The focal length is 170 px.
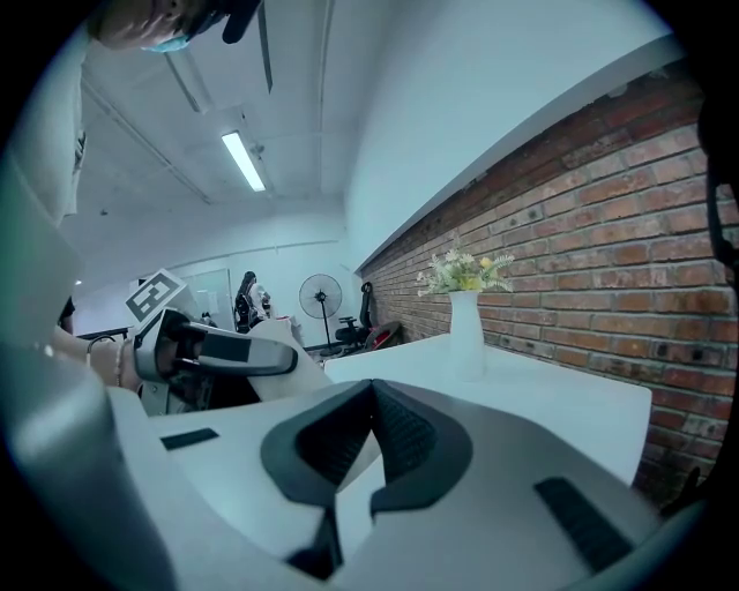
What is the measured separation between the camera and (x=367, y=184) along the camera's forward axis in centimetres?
171.2

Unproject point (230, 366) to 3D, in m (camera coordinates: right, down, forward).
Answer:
(-0.114, 0.058, 0.112)

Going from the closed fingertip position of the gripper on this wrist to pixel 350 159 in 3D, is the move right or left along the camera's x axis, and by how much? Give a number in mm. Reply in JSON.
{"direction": "left", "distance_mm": 332}

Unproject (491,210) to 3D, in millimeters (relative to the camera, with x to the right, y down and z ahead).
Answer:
(499, -353, 609)

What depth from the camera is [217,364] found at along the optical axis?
10.6 cm

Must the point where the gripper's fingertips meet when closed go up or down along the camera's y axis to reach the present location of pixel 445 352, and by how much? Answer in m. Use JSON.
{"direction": "down", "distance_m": 0.170}

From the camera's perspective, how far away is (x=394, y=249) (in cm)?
167.0

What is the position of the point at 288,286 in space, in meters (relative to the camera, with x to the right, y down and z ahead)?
(-1.623, -0.147, 3.157)

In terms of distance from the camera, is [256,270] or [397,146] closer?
[397,146]

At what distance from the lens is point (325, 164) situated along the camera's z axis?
2.374m

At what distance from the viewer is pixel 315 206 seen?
3.273m

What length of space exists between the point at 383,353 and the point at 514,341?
549mm

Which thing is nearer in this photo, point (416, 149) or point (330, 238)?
point (416, 149)

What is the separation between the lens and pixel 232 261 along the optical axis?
2.919m

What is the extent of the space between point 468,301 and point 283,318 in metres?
2.956

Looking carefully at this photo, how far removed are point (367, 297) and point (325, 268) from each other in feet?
3.946

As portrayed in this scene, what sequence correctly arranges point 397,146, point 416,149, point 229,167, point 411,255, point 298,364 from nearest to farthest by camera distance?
point 298,364
point 416,149
point 397,146
point 411,255
point 229,167

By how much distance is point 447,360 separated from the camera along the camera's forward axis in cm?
54.9

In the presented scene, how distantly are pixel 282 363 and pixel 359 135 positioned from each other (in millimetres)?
2532

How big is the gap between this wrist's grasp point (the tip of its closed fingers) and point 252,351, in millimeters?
96

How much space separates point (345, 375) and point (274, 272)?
10.523 ft

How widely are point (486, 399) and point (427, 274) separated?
954 mm

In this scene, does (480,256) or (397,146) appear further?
(397,146)

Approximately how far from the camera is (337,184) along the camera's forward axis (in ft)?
9.802

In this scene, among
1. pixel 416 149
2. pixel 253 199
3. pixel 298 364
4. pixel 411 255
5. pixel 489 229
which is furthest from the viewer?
pixel 253 199

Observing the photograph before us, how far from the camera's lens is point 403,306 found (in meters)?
1.641

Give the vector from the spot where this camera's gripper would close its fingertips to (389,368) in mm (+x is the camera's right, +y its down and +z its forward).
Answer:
(65, 200, 457)
